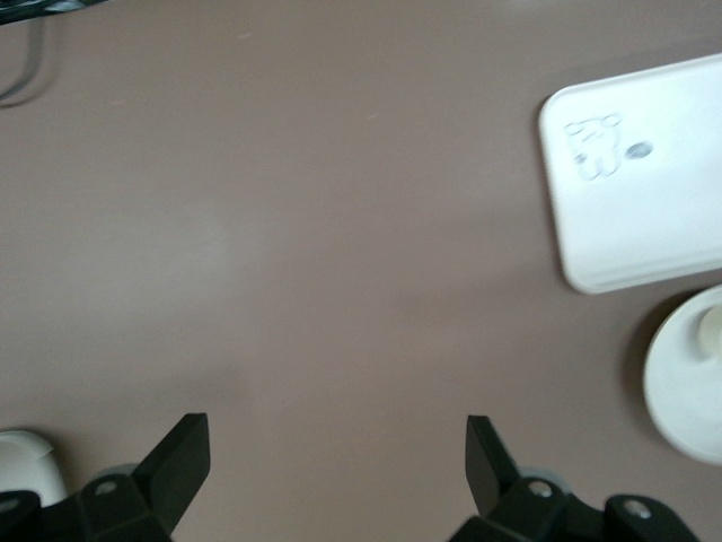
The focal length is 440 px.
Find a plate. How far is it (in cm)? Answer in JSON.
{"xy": [683, 395], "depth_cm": 48.8}
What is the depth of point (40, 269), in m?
0.485
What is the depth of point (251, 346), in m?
0.493
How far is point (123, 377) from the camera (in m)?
0.497
